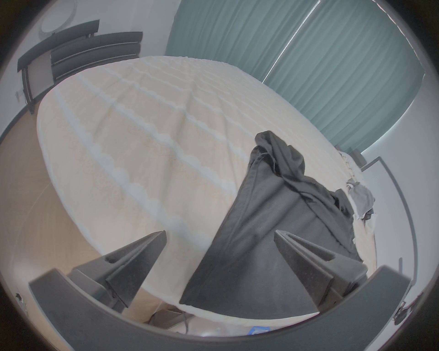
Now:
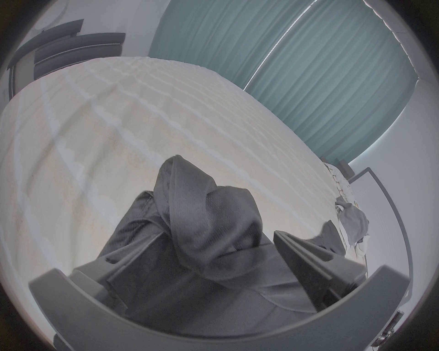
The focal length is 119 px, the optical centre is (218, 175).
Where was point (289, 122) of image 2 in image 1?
[306, 112]
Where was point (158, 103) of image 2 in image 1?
[230, 100]
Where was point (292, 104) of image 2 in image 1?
[308, 95]
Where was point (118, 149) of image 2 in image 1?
[231, 126]
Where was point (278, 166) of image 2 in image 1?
[303, 146]
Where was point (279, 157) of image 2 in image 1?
[303, 140]
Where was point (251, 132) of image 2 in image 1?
[283, 122]
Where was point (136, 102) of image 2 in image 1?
[218, 98]
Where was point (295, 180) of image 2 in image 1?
[315, 157]
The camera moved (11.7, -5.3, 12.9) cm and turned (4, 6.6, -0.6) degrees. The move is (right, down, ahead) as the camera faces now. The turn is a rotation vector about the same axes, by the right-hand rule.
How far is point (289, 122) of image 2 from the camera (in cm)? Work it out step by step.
Same point in image 1: (306, 112)
Lens distortion: too large to triangulate
Estimated depth ≈ 123.2 cm
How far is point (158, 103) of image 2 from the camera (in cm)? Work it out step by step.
Same point in image 1: (230, 100)
Lens distortion: too large to triangulate
Estimated depth ≈ 19.3 cm
